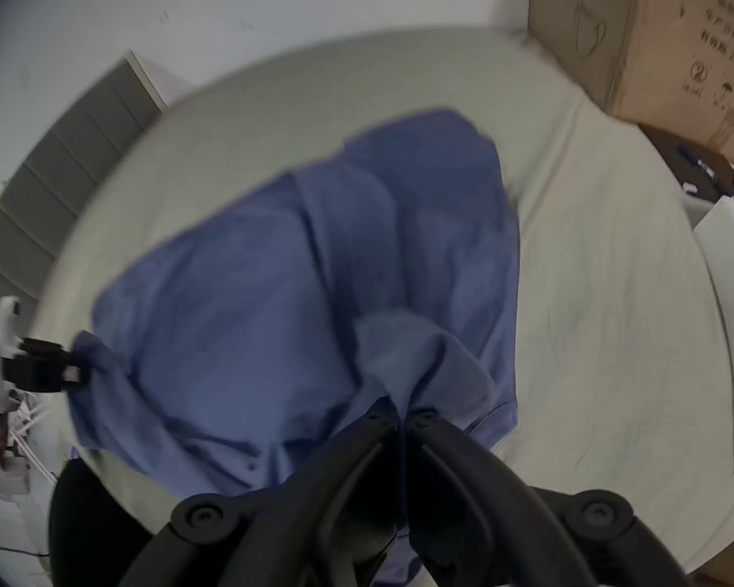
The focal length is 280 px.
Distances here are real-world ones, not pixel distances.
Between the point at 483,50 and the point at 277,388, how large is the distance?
0.707m

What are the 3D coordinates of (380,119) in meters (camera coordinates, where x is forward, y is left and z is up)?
(0.337, -0.013, 0.238)

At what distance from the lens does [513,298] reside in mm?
191

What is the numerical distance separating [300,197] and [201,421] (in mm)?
235

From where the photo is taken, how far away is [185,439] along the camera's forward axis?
21.1 centimetres

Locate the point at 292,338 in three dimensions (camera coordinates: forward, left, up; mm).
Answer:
(216, 59, -35)

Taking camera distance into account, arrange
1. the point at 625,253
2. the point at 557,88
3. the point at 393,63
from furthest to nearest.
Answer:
the point at 393,63 > the point at 557,88 > the point at 625,253

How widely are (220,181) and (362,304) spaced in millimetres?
321

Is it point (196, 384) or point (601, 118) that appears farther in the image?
point (601, 118)

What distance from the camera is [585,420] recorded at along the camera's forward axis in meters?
0.144

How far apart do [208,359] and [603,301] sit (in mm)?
352

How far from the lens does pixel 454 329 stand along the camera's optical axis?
0.604ft

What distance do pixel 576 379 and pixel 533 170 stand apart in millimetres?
213

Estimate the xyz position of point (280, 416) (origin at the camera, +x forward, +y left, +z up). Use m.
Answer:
(0.196, 0.067, -0.093)

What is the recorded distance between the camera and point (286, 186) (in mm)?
285

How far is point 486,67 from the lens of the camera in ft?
1.209

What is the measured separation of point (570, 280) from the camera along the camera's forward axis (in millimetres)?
187

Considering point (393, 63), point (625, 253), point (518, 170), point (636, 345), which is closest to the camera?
point (636, 345)

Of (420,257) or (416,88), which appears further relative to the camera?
(416,88)

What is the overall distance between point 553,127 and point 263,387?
1.435ft

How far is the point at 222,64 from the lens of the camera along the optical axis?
766 mm

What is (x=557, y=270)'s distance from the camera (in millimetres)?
194

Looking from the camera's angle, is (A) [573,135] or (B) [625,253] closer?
(B) [625,253]
